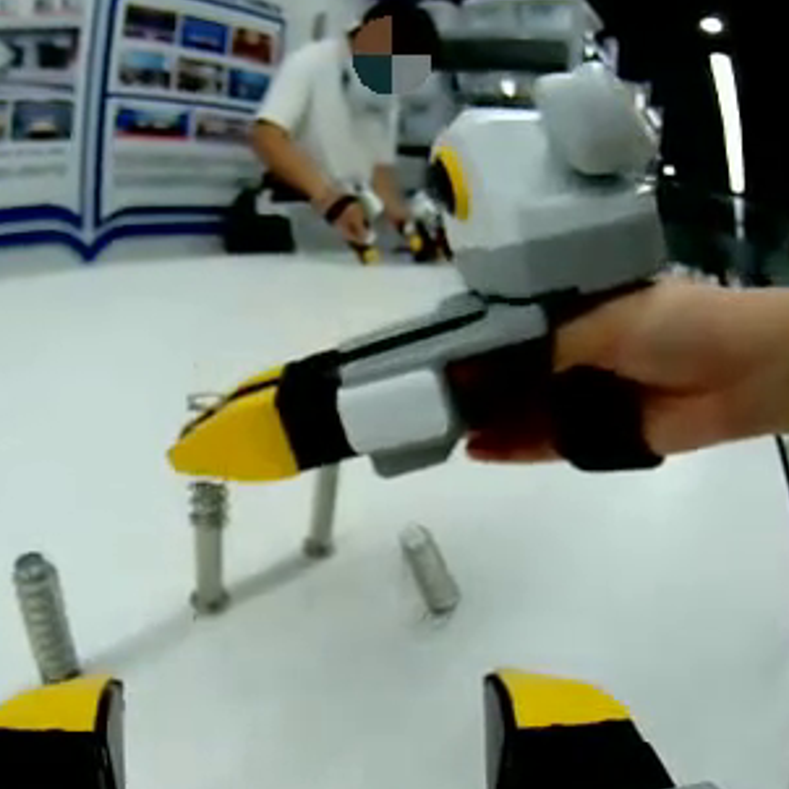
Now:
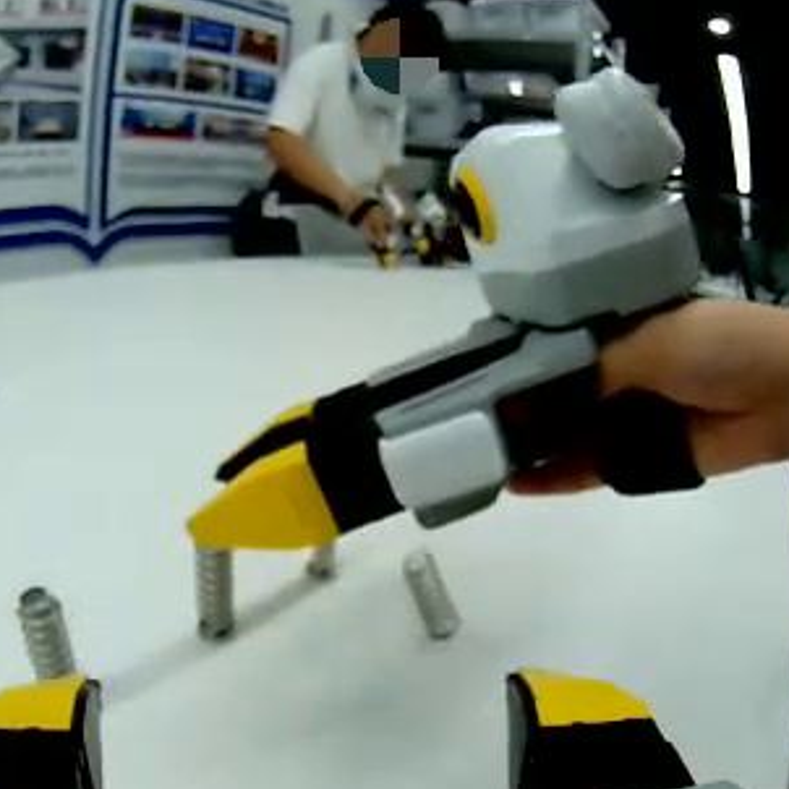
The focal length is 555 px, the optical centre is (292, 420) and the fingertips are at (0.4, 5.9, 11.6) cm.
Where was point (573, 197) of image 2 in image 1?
[543, 178]
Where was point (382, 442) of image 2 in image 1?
[340, 391]
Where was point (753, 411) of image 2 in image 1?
[710, 387]
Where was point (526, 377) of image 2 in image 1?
[477, 342]
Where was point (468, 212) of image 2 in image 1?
[447, 194]
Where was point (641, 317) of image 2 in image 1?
[603, 296]
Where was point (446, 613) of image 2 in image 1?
[446, 590]
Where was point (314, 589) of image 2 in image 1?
[311, 565]
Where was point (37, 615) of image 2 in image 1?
[33, 580]
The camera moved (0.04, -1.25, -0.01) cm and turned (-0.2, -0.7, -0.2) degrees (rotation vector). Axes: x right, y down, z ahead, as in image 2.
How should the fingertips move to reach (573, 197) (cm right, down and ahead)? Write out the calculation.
Match in image 1: (543, 178)
Lens distortion: too large to triangulate
Estimated depth ~ 13.4 cm
Right of the camera ~ 8.0 cm
Down from the camera ~ -6.4 cm
Offset = (right, down, depth) - fingertips = (8.0, -6.4, 13.4) - (0.4, 5.9, 11.6) = (7.6, -12.3, 1.8) cm
Is that point where the fingertips would close? no
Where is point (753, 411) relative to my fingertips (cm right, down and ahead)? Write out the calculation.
Match in image 1: (710, 387)
Lens distortion: too large to triangulate
Estimated depth ~ 13.0 cm
Right of the camera ~ 14.5 cm
Down from the camera ~ -0.3 cm
Offset = (right, down, depth) - fingertips = (14.5, -0.3, 13.0) - (0.4, 5.9, 11.6) = (14.1, -6.2, 1.4) cm
Is that point where the fingertips would close? no
